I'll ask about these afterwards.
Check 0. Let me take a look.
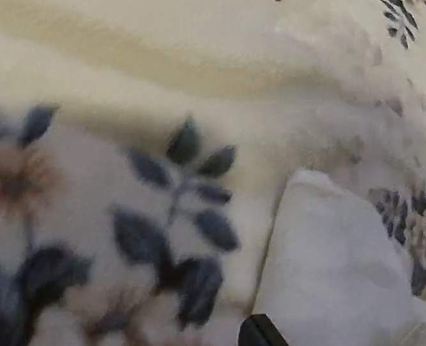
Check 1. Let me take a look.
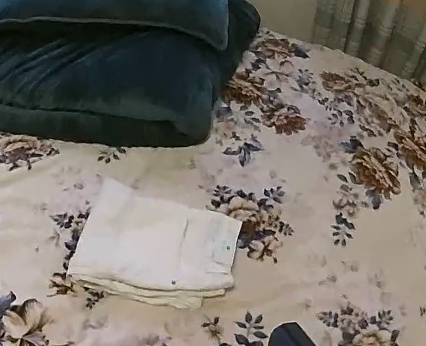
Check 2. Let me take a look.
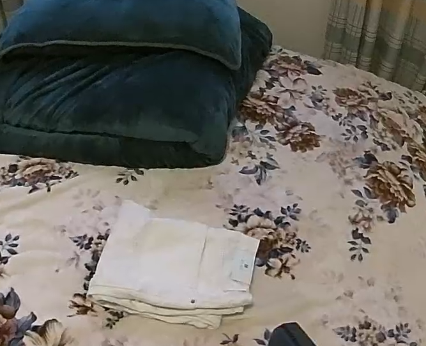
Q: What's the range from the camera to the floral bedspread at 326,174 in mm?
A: approximately 970 mm
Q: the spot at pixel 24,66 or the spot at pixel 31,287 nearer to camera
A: the spot at pixel 31,287
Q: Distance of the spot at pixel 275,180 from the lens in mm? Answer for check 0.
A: approximately 197 mm
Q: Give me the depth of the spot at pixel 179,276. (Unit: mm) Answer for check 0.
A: approximately 154 mm
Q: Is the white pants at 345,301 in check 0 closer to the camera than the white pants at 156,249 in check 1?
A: yep
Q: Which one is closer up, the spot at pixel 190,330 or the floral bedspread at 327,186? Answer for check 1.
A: the spot at pixel 190,330
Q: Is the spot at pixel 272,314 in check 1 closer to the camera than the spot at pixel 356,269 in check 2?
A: yep
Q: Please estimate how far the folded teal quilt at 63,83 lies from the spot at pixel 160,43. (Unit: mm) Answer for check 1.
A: approximately 253 mm
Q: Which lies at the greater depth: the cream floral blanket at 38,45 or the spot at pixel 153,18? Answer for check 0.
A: the spot at pixel 153,18
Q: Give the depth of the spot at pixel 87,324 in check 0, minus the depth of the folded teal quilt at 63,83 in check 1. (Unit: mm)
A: -737 mm
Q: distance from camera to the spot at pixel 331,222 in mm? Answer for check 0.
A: approximately 193 mm
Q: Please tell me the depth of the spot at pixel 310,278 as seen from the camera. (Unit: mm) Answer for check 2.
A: approximately 742 mm
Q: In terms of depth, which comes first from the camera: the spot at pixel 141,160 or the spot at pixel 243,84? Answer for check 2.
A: the spot at pixel 141,160
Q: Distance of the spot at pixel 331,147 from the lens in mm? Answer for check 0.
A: approximately 231 mm
